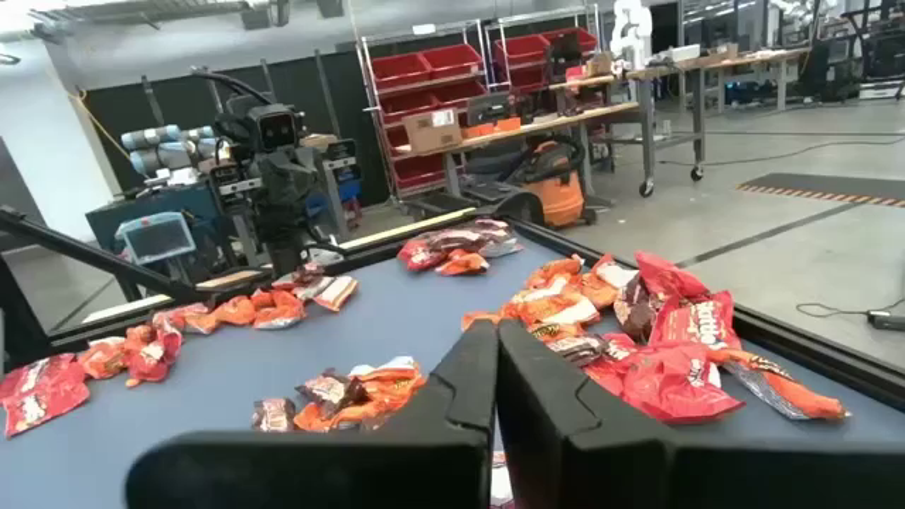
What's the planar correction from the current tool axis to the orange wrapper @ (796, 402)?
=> 20.7 centimetres right, 13.3 centimetres down.
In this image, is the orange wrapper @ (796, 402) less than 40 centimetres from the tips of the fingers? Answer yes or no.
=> Yes.
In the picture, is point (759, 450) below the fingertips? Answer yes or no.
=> Yes.
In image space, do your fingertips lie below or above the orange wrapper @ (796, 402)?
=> Above.
